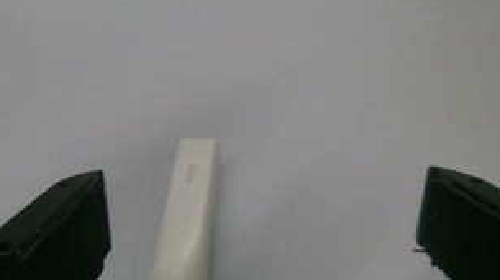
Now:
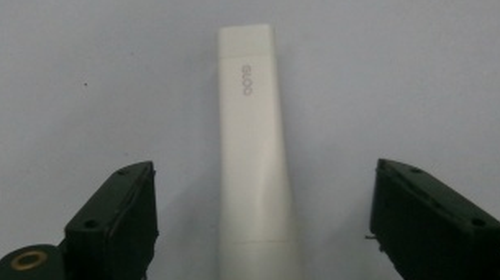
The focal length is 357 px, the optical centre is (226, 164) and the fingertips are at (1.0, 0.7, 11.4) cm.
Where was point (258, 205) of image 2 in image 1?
[182, 259]
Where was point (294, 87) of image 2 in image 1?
[232, 185]
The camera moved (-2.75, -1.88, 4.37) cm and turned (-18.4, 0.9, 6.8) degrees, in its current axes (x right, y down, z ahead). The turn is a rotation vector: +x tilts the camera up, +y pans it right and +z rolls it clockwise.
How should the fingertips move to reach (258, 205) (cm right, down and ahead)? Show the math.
In image 1: (182, 259)
Lens distortion: small
With the camera's turn undone = (182, 259) rotated by (18.4, -0.9, -6.8) degrees = (182, 147)
Shift in x = 182 − 258 = -76 px
Pixels from centre = 182 − 226 = -44 px
Depth = (focal length × move right − pixels from centre × move ahead) ÷ shift = (357 × (-2.75) − (-44) × 4.37) ÷ (-76) = (-981.75 − (-192.28)) ÷ (-76) = -789.47 ÷ (-76) = 10.4 cm
Right of the camera = (x − centre x) × depth ÷ focal length = (258 − 226) × 10.4 ÷ 357 = 0.9 cm
Down from the camera = (y − centre y) × depth ÷ focal length = (205 − 164) × 10.4 ÷ 357 = 1.2 cm
From the fingertips = (right, down, depth) − fingertips = (0.9, 1.2, 10.4) − (1.0, 0.7, 11.4) = (-0.1, 0.5, -1.0) cm
Between the fingers? yes
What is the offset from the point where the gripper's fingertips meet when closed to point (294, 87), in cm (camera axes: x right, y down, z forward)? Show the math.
In image 1: (232, 185)
Lens distortion: small
With the camera's turn undone = (232, 185) rotated by (18.4, -0.9, -6.8) degrees = (222, 68)
Shift in x = 222 − 294 = -72 px
Pixels from centre = 222 − 226 = -4 px
Depth = (focal length × move right − pixels from centre × move ahead) ÷ shift = (357 × (-2.75) − (-4) × 4.37) ÷ (-72) = (-981.75 − (-17.48)) ÷ (-72) = -964.27 ÷ (-72) = 13.4 cm
Right of the camera = (x − centre x) × depth ÷ focal length = (294 − 226) × 13.4 ÷ 357 = 2.6 cm
Down from the camera = (y − centre y) × depth ÷ focal length = (87 − 164) × 13.4 ÷ 357 = -2.9 cm
From the fingertips = (right, down, depth) − fingertips = (2.6, -2.9, 13.4) − (1.0, 0.7, 11.4) = (1.6, -3.6, 2.0) cm
Between the fingers? no
